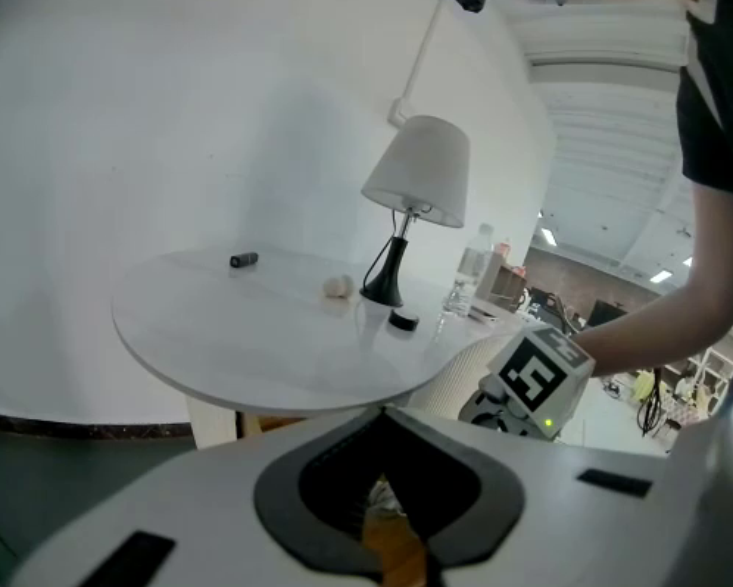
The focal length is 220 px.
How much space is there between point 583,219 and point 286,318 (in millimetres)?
4704

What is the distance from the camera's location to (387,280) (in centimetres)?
45.8

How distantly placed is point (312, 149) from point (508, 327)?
802mm

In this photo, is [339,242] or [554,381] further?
[339,242]

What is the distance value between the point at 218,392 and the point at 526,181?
2.087 m

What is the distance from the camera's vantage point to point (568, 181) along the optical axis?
2125 mm

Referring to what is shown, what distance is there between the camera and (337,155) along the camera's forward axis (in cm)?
64.5

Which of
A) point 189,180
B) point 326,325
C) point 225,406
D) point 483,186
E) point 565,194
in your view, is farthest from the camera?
point 565,194

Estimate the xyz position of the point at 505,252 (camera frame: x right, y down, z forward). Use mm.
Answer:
(957, -293, 1365)

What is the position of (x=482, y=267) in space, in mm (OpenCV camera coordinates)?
(260, -61, 464)

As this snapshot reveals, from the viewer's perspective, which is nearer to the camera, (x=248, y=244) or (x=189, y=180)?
(x=189, y=180)

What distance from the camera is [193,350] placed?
0.163m

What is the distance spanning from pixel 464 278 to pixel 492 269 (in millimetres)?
1046

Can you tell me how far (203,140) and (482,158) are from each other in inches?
48.95

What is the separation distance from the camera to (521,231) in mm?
1633

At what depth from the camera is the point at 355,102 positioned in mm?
598

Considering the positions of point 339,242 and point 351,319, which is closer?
point 351,319

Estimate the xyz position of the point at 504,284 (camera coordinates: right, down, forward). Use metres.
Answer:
(1.028, -0.072, 1.493)

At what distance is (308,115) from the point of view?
0.548 metres

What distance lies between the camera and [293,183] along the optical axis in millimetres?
611

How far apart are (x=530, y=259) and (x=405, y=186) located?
229.38 inches

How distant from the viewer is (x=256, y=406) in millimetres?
134

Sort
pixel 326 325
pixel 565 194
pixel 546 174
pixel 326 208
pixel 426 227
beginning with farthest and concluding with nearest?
pixel 565 194, pixel 546 174, pixel 426 227, pixel 326 208, pixel 326 325
